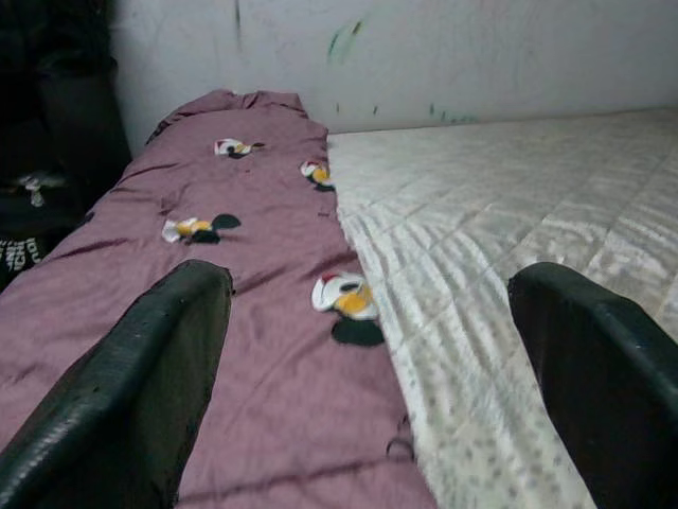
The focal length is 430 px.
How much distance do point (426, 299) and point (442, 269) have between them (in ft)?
0.249

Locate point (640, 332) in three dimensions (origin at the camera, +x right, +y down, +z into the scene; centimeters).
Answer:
(4.7, 1.3, 6.6)

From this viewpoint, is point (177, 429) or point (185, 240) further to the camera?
point (185, 240)

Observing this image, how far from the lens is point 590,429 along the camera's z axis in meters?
0.074

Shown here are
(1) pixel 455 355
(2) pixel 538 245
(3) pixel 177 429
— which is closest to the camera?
(3) pixel 177 429

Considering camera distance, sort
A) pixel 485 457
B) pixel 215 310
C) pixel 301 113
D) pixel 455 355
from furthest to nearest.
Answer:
pixel 301 113 > pixel 455 355 > pixel 485 457 > pixel 215 310

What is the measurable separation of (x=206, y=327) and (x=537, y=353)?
0.070 metres

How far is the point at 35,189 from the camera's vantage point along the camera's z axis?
41.20 inches

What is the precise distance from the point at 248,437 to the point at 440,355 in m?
0.212

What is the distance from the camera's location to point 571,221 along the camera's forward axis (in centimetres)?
69.8

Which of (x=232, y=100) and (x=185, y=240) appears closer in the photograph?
(x=185, y=240)

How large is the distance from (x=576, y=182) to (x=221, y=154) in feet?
2.604

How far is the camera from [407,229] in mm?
705

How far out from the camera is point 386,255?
63.1cm

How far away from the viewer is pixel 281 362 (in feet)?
1.309

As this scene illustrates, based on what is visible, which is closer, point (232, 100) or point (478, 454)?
point (478, 454)

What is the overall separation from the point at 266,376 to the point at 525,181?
0.705 m

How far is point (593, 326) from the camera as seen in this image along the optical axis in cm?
7.2

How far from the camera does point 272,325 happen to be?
453 mm

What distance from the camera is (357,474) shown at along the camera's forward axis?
301mm

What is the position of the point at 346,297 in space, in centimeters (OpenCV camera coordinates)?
(1.1, 5.6, 49.6)

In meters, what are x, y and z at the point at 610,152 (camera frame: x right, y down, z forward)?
(0.648, -0.228, 1.023)
